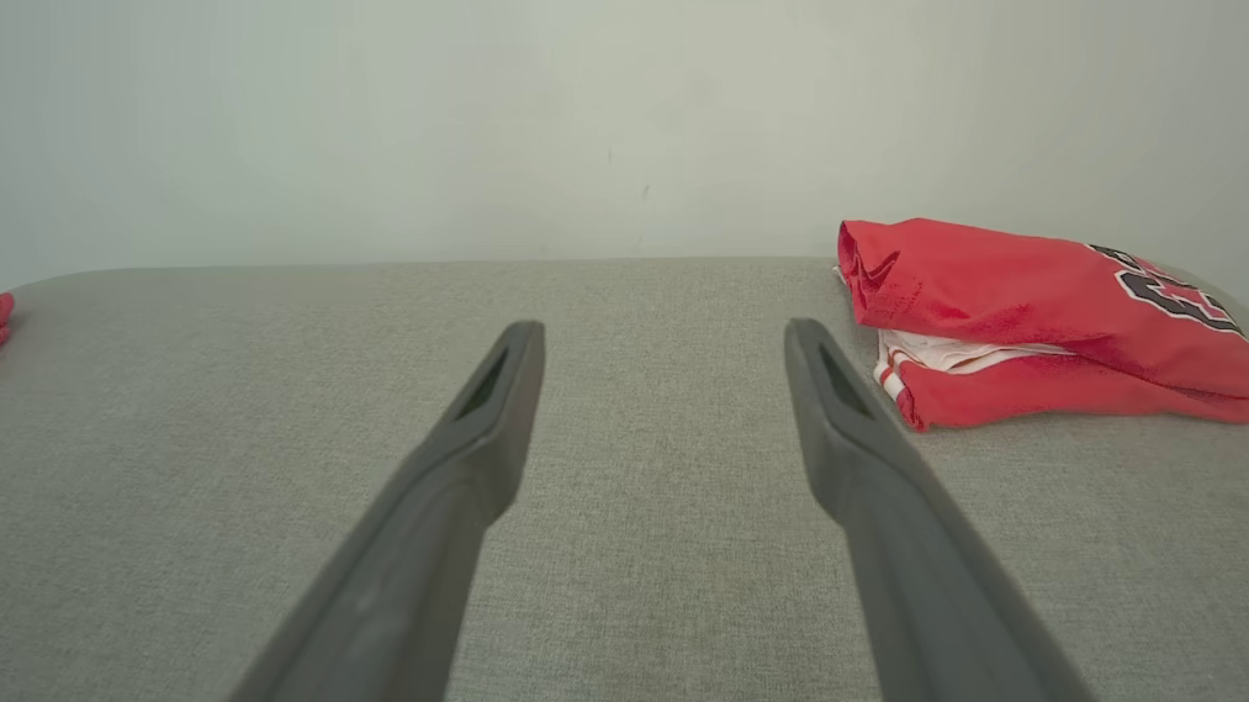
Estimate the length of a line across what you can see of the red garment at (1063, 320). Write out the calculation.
Physical size ~ 19.7 cm
Edge pixels: (866, 325), (1231, 317)
Size in pixels = sqrt((1231 - 866)**2 + (325 - 317)**2) = 365 px
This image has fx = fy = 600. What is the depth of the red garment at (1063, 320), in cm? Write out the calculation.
Depth = focal length * physical size / size in pixels = 600 * 19.7 / 365 = 32.4 cm
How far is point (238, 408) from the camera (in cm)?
31.9
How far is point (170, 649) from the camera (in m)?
0.212
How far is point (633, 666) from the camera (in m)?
0.200
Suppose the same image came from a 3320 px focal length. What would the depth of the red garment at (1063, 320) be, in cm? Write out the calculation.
Depth = focal length * physical size / size in pixels = 3320 * 19.7 / 365 = 179.2 cm
